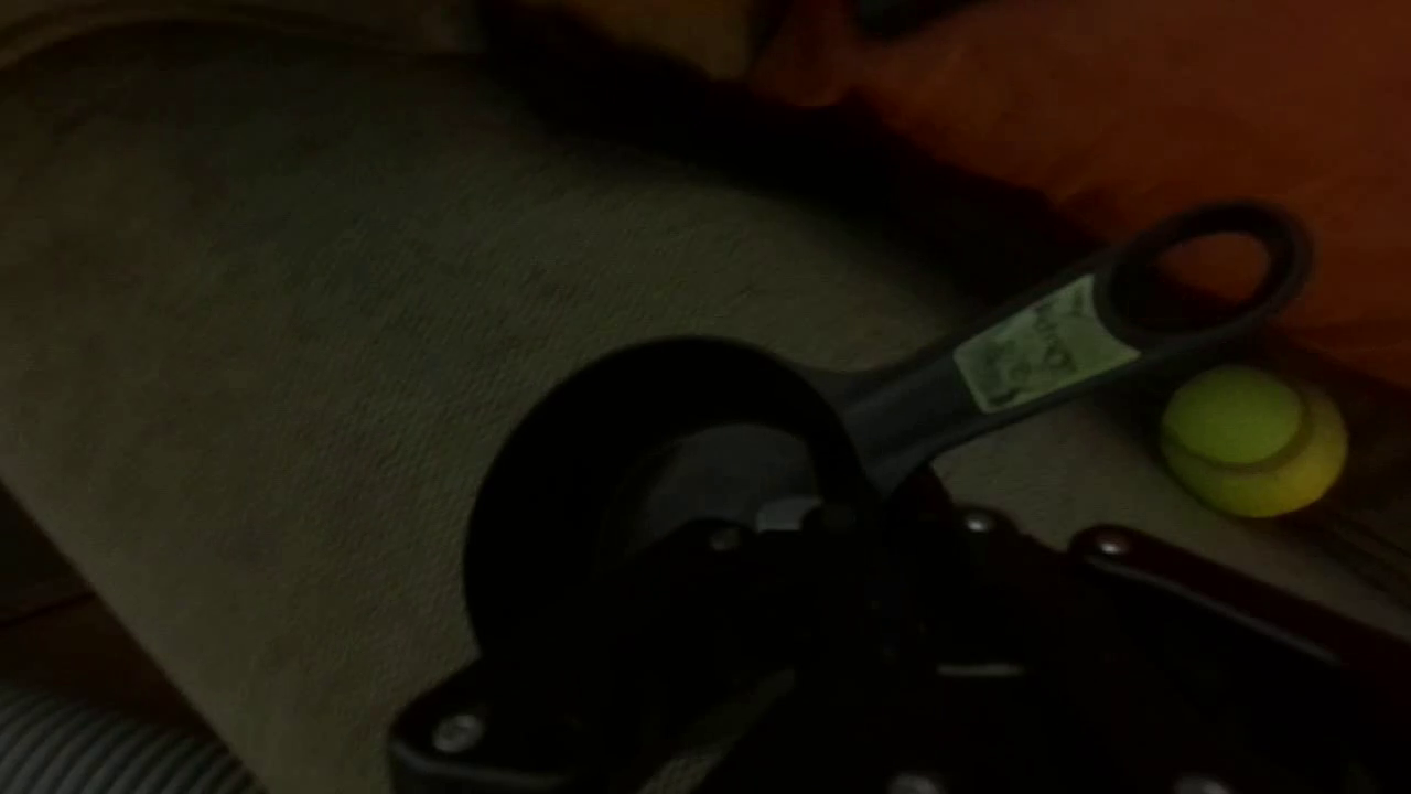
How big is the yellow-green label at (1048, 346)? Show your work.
Physical size ~ 2.4 cm
Edge pixels: (969, 387), (1100, 321)
Apparent size = sqrt((1100 - 969)**2 + (387 - 321)**2) = 147 px
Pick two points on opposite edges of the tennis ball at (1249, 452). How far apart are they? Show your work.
Physical size ~ 5.5 cm
Edge pixels: (1231, 513), (1273, 375)
Apparent size = sqrt((1273 - 1231)**2 + (513 - 375)**2) = 144 px
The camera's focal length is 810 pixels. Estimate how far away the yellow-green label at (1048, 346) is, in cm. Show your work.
Distance from the camera = focal length * physical size / apparent size = 810 * 2.4 / 147 = 13.2 cm
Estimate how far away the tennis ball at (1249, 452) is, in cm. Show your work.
Distance from the camera = focal length * physical size / apparent size = 810 * 5.5 / 144 = 30.9 cm
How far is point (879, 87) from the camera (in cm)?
29.3
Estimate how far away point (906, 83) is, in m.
0.285
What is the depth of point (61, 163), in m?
0.252
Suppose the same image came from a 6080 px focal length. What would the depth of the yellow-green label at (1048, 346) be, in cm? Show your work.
Distance from the camera = focal length * physical size / apparent size = 6080 * 2.4 / 147 = 99.3 cm
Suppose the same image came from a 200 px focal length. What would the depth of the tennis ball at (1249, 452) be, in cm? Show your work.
Distance from the camera = focal length * physical size / apparent size = 200 * 5.5 / 144 = 7.6 cm
